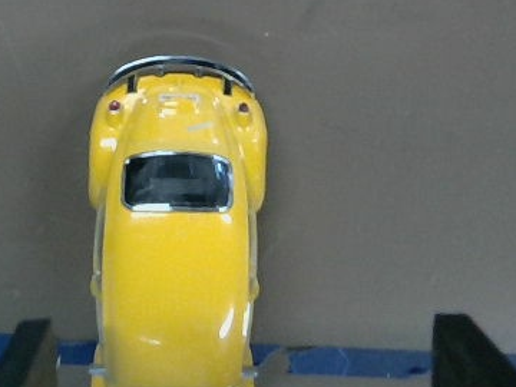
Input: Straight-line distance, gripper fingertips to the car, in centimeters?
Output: about 5.2 centimetres
